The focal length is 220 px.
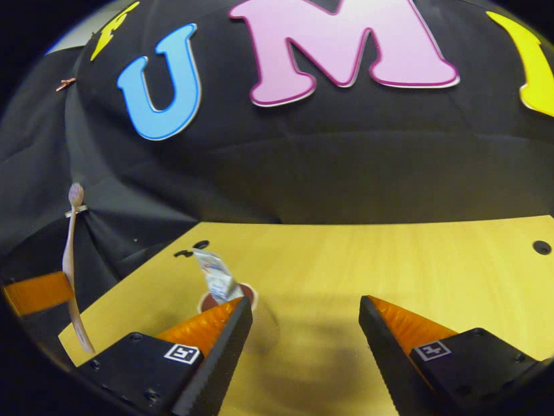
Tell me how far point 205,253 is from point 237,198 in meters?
0.353

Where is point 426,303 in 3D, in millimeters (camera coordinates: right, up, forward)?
(206, -155, 222)

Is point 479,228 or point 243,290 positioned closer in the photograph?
point 243,290

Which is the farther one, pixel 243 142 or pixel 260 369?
pixel 243 142

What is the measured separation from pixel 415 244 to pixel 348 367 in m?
0.286

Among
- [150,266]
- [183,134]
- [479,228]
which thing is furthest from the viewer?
[150,266]

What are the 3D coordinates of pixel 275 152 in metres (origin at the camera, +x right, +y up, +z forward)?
(-0.004, 0.124, 0.411)

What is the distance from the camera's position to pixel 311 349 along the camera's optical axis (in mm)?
219

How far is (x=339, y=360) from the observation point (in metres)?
0.191

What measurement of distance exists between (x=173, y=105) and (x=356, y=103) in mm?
380

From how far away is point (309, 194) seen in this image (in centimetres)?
46.2

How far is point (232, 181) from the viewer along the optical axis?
1.683ft

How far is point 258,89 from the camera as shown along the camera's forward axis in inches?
12.78

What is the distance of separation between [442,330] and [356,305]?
0.220m

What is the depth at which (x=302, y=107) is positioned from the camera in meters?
0.327

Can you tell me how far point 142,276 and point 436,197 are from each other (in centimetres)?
71.5

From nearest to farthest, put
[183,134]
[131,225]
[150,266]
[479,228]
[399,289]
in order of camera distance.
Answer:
[399,289] → [479,228] → [183,134] → [150,266] → [131,225]

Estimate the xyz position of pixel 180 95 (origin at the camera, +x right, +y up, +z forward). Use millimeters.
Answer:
(-215, 271, 373)

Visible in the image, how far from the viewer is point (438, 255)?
298 millimetres

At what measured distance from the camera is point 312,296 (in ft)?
1.032

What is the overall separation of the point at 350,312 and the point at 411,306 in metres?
0.089

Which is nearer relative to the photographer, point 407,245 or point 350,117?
point 350,117

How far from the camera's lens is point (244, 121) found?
38.5 cm
